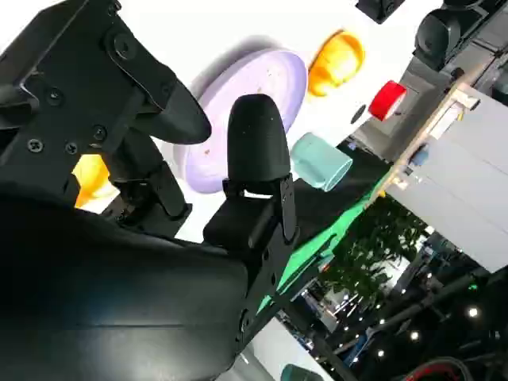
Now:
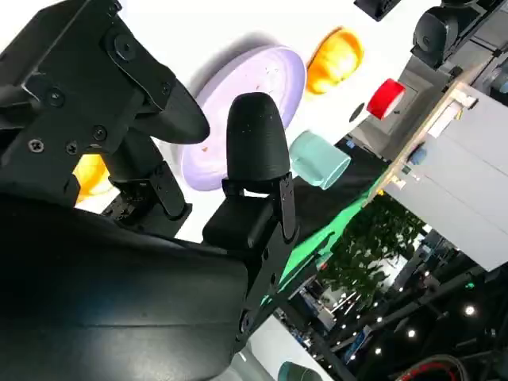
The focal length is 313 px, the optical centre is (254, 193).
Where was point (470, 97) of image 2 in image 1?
[471, 98]
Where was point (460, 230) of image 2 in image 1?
[463, 231]
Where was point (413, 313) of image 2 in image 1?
[416, 315]
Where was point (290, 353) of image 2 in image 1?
[293, 356]
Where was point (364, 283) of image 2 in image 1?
[366, 285]
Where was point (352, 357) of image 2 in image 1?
[355, 359]
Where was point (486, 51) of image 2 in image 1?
[488, 53]
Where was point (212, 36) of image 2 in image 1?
[214, 40]
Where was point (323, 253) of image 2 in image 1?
[325, 255]
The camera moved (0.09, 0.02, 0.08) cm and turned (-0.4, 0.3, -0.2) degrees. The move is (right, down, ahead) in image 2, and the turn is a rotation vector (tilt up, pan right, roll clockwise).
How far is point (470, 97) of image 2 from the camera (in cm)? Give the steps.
Match in image 1: (471, 98)
Lens distortion: small
With the camera's turn undone = (471, 98) rotated by (0.4, -0.3, 0.2) degrees = (469, 97)
Shift in x = 469 − 470 = -1 px, too small to triangulate
Depth by eye ≈ 179.1 cm
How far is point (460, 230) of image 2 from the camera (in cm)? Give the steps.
Match in image 1: (463, 231)
Lens distortion: small
With the camera's turn undone = (463, 231) rotated by (0.4, -0.3, 0.2) degrees = (460, 229)
Shift in y = 229 − 230 = -1 px, too small to triangulate
Depth by eye ≈ 226.0 cm
